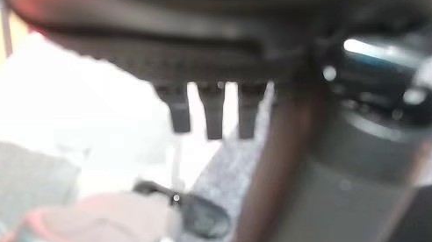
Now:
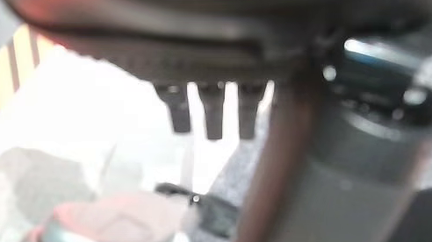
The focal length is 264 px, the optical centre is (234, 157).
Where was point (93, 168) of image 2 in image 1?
[68, 165]
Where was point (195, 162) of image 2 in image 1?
[177, 160]
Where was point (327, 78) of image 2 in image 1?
on the gripper
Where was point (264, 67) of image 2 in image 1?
on the gripper
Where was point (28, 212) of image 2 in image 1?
out of view
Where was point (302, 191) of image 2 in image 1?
on the gripper
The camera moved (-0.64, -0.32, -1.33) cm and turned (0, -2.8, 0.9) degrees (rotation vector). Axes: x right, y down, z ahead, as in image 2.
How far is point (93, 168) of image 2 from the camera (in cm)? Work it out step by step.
Match in image 1: (68, 165)
Lens distortion: small
Corrected for the turn = (68, 165) rotated by (0, 2.8, -0.9) degrees = (86, 167)
Parallax in x = 86 - 93 = -7 px, too small to triangulate
Depth by eye: about 50.5 cm
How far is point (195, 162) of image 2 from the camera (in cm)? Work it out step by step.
Match in image 1: (177, 160)
Lens distortion: small
Corrected for the turn = (177, 160) rotated by (0, 2.8, -0.9) degrees = (190, 161)
Parallax in x = 190 - 195 = -5 px, too small to triangulate
Depth by eye: about 52.1 cm
